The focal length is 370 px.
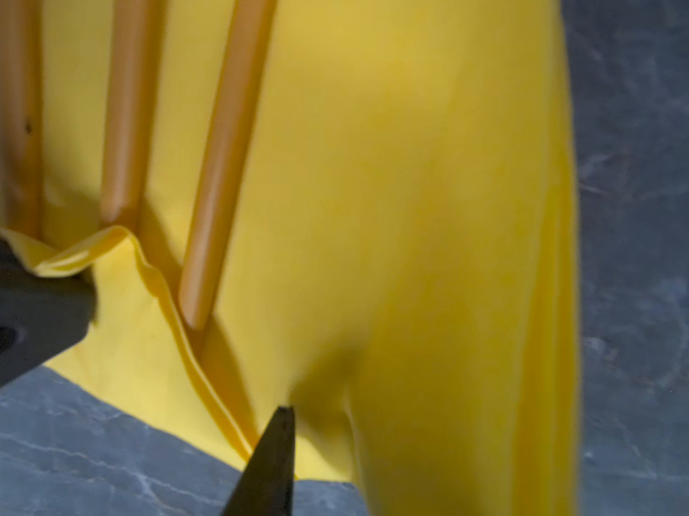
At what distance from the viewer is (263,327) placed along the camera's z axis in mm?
96

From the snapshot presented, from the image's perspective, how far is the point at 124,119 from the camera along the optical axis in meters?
0.077

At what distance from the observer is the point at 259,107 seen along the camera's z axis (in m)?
0.075

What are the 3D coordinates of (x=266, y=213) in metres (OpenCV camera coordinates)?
(-0.018, -0.010, 0.085)

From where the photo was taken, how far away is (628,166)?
0.244 ft

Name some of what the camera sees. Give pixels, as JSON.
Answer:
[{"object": "napkin", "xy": [425, 188]}]

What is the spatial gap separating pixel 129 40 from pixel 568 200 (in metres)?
0.096

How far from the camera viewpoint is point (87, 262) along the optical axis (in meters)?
0.085

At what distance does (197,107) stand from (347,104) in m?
0.033

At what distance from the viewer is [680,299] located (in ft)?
0.275

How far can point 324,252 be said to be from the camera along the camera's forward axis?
87 mm

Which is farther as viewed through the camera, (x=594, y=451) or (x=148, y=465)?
(x=148, y=465)

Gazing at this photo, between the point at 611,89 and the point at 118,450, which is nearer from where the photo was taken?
the point at 611,89

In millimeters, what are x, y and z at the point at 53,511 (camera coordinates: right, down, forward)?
(-113, 91, 147)

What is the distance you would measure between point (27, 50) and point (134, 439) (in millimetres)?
111

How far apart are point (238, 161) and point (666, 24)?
8.5cm

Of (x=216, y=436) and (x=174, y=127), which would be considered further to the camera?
(x=216, y=436)

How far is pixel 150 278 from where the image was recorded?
89mm
